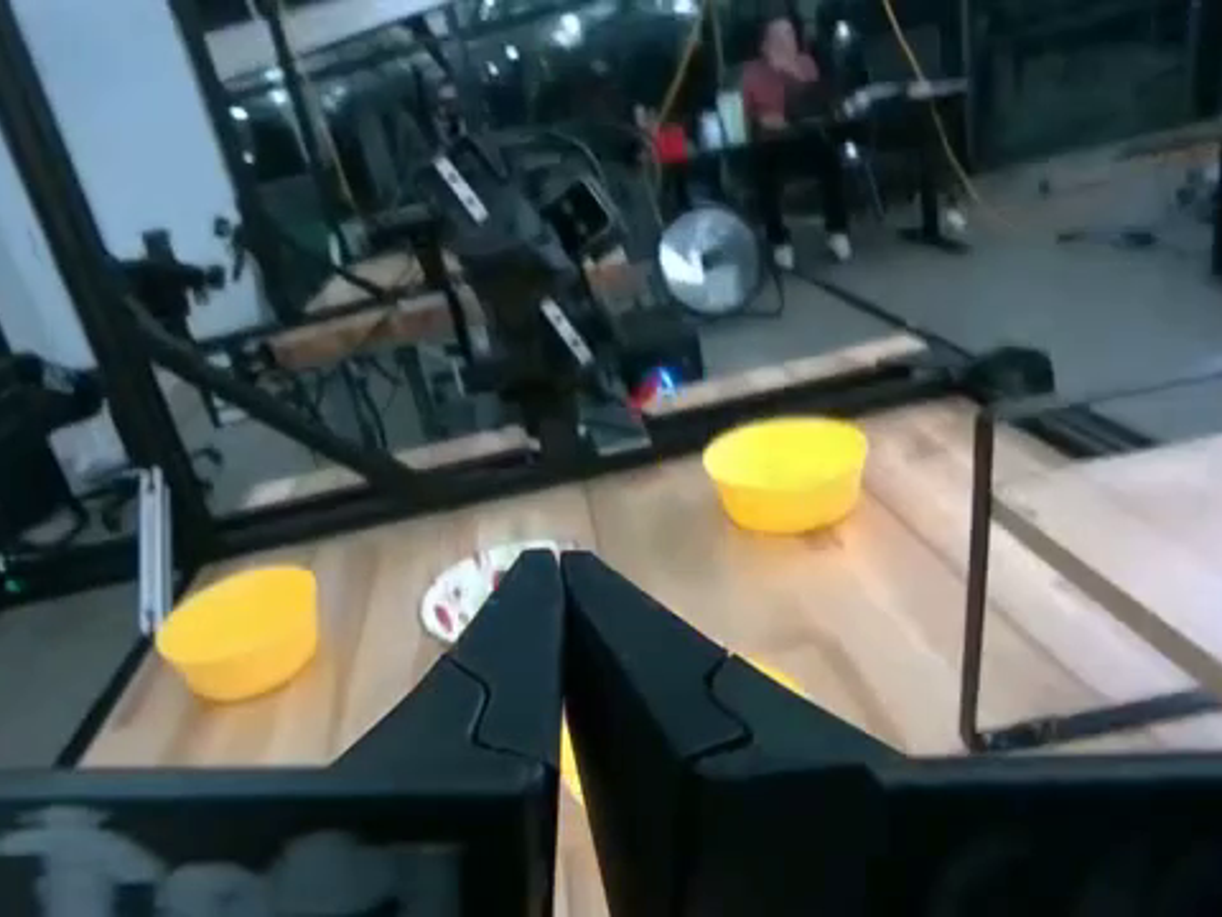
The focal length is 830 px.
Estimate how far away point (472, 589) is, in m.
0.573
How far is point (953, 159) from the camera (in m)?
3.957
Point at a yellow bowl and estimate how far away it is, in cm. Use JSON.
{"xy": [235, 615], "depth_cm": 63.0}
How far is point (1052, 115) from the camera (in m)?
3.969
